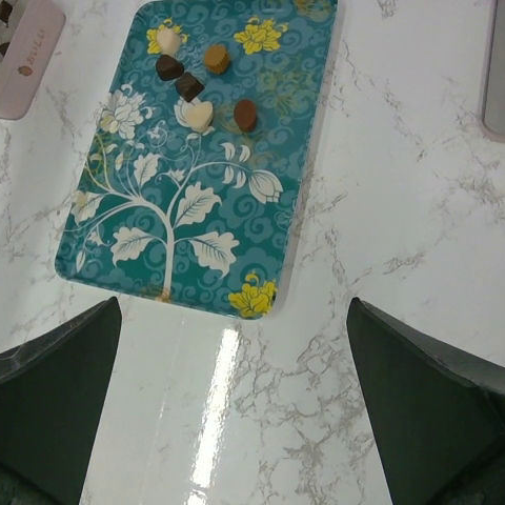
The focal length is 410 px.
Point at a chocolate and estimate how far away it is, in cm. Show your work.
Location: (169, 68)
Edge pixels: (156, 67), (183, 67)
Span in the image = 183 - 156 = 27 px
True span ≈ 3.3 cm
Distance = focal length · true span / span in the image = 410 · 3.3 / 27 = 50.1 cm
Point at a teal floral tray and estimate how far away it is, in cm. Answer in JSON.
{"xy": [181, 216], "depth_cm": 45.0}
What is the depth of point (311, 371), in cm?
37.3
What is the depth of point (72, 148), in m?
0.533
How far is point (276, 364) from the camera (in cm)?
38.4
